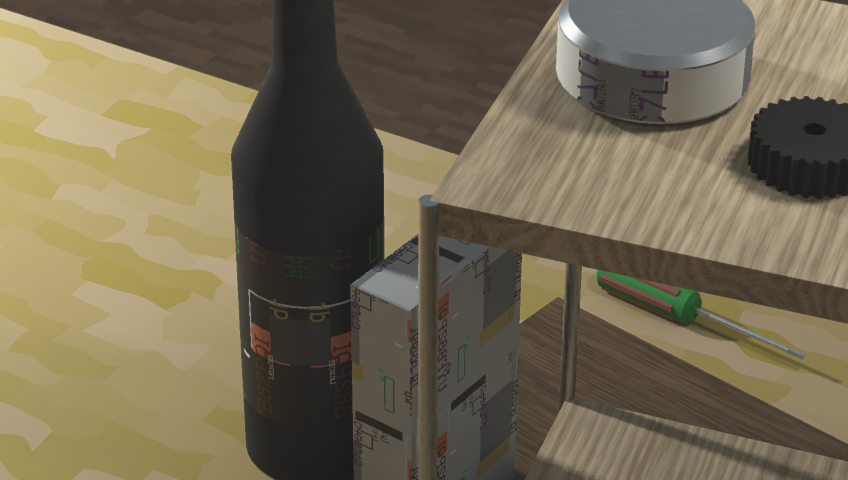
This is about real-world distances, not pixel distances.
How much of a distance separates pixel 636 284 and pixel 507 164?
0.401 meters

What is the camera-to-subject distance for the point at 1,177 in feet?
4.850

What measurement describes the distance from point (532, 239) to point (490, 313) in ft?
0.703

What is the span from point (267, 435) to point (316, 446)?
1.08 inches

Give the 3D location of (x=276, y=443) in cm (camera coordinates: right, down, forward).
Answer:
(-7.8, 10.7, 122.4)

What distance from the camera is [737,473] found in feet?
4.002

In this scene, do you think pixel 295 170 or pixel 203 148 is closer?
pixel 295 170

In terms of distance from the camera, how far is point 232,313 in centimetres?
136.1

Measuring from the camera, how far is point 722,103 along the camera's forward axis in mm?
994

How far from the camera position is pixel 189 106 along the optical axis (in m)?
1.549

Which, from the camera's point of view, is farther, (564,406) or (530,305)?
(530,305)

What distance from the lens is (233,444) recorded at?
1264 millimetres

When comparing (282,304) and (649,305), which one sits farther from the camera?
(649,305)

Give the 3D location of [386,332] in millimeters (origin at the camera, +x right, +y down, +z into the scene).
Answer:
(-18, 44, 1103)

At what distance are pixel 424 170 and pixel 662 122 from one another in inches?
20.01

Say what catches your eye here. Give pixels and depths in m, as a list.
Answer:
- box (463, 363): 1.146 m
- gear (801, 147): 0.950 m

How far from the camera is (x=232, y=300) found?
1.372m

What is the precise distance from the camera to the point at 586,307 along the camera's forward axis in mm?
1367
